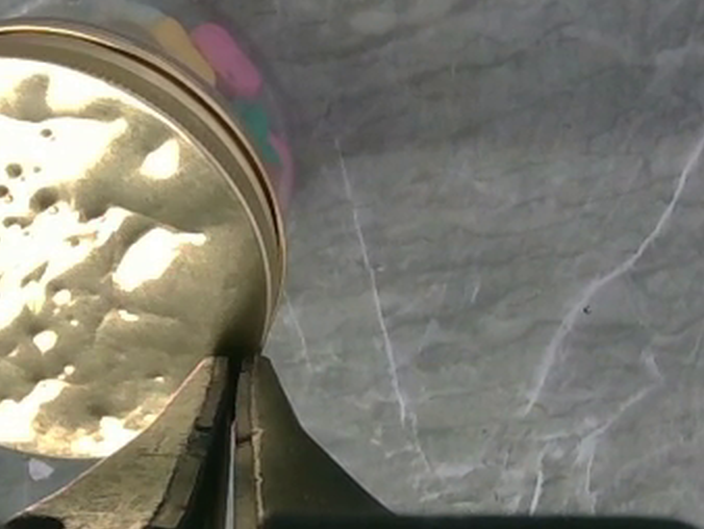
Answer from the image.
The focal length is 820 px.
The camera is separated from the surface at (96, 128) by 12.5 cm.
Between the surface at (319, 394) and the surface at (13, 321), the nearer to the camera turns out to be the surface at (13, 321).
Of the surface at (484, 46) and the surface at (475, 355), the shallower in depth is the surface at (484, 46).
The surface at (665, 390) sits 23.4 cm from the camera.
A straight line from the surface at (13, 321) to the surface at (305, 298) would be 9.1 cm long.
